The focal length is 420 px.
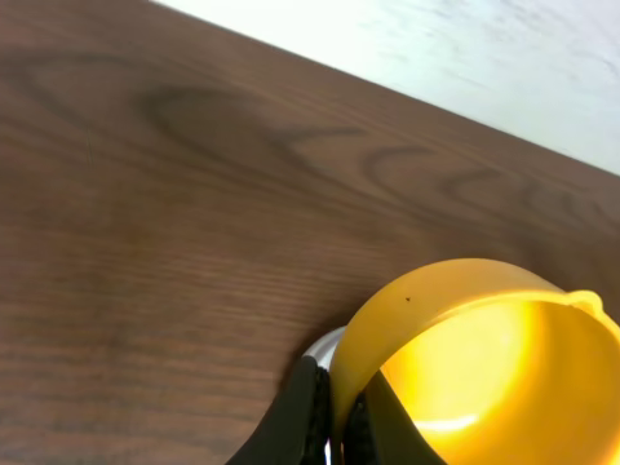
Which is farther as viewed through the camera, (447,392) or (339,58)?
(339,58)

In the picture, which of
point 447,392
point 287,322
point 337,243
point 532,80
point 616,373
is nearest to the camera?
point 616,373

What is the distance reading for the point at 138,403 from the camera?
272 millimetres

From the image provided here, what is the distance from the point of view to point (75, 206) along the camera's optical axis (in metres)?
0.29

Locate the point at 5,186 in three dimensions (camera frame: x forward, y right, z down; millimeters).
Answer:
(276, -192, -29)

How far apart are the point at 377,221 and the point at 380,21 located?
0.18m

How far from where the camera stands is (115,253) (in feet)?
0.96

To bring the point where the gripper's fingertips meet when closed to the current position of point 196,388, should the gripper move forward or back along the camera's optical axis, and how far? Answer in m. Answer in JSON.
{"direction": "forward", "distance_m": 0.194}

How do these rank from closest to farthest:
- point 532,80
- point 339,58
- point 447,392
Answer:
point 447,392 < point 339,58 < point 532,80

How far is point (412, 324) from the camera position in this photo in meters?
0.07

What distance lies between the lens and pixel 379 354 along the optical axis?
0.07 metres

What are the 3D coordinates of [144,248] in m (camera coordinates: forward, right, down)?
(0.301, -0.116, 0.011)

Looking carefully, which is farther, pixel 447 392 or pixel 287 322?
pixel 287 322

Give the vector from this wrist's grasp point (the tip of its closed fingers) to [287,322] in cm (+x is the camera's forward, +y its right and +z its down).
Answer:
(23.7, -2.3, 3.7)

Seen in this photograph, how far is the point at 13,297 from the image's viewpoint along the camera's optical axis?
26.1 cm

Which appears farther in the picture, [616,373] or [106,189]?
[106,189]

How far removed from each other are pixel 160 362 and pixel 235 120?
0.663 feet

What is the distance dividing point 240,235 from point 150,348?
0.341ft

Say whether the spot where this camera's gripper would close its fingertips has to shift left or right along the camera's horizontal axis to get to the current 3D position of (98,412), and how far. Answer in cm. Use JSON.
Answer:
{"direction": "left", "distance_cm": 13.3}

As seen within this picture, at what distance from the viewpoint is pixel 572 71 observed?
43.6cm

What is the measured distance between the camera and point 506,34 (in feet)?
1.28

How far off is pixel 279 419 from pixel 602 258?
2.149 feet

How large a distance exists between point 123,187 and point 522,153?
19.35 inches

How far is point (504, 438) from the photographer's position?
101 mm

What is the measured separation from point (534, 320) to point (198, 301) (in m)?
0.25

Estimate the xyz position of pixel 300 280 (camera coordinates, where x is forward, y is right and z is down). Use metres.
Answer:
(0.348, -0.007, 0.040)

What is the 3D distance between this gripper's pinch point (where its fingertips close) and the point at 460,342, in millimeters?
32
